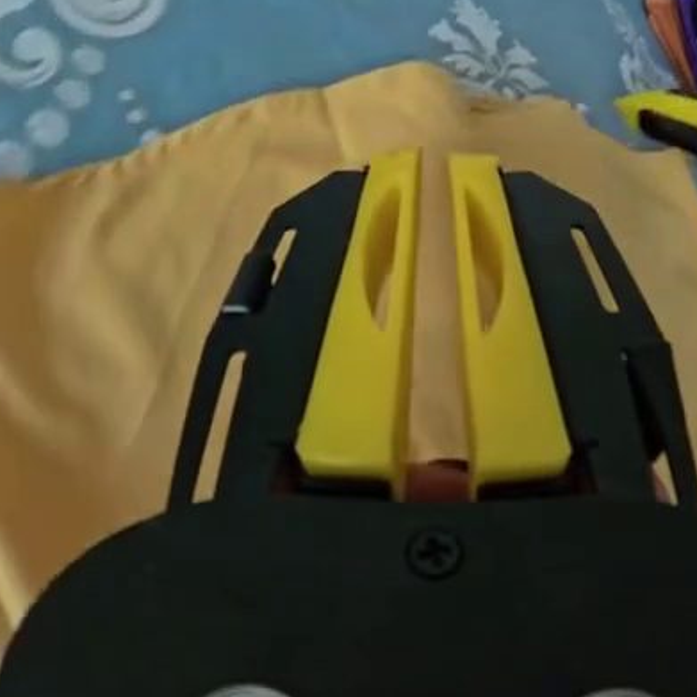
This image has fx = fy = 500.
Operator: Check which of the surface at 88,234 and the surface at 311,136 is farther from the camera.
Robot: surface at 311,136
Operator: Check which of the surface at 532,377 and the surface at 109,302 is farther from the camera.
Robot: surface at 109,302
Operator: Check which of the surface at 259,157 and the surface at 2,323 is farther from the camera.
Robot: surface at 259,157
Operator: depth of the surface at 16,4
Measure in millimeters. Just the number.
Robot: 169
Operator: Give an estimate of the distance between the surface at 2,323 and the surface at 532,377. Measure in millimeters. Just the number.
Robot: 168
